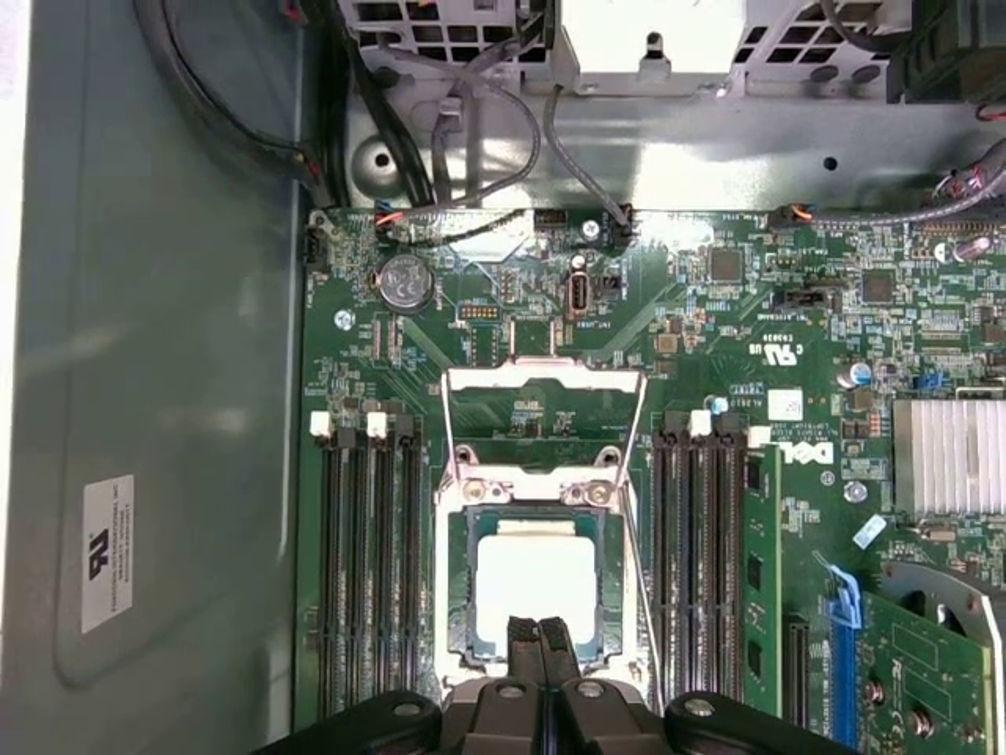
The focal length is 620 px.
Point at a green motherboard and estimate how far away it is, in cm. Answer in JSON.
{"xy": [780, 349], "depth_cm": 23.7}
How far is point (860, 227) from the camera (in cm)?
23.9
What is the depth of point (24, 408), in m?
0.107
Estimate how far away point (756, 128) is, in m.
0.255
